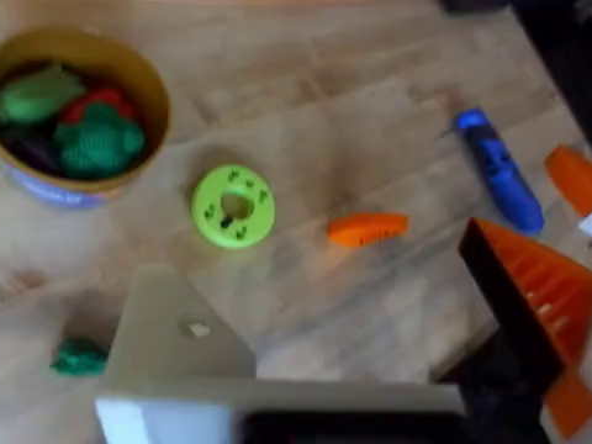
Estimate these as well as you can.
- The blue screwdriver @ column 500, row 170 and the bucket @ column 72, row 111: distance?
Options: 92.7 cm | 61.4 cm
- 61.4 cm
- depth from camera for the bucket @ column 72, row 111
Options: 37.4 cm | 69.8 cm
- 37.4 cm
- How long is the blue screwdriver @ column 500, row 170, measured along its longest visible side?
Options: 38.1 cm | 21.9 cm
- 21.9 cm
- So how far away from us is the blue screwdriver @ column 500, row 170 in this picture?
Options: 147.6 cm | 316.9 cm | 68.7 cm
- 68.7 cm
